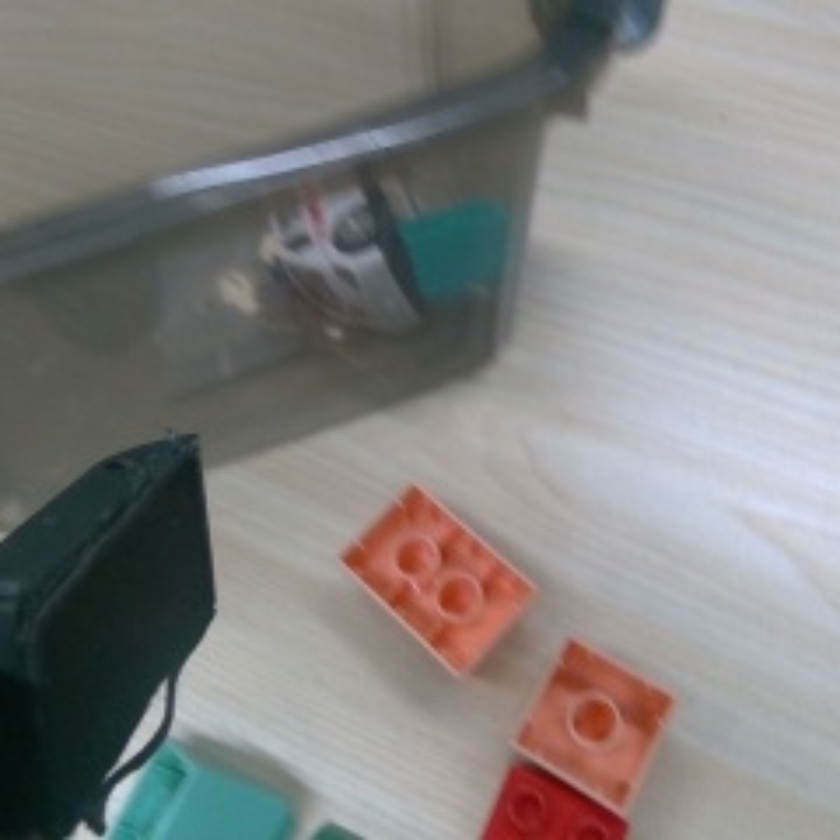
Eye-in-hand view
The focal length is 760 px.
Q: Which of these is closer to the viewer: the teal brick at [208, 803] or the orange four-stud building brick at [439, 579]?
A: teal brick
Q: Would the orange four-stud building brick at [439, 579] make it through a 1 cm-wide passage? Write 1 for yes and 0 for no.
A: 0
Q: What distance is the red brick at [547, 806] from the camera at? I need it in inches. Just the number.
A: 7.2
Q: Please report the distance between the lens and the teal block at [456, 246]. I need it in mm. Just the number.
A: 189
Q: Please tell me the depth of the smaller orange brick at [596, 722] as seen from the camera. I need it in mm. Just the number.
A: 190
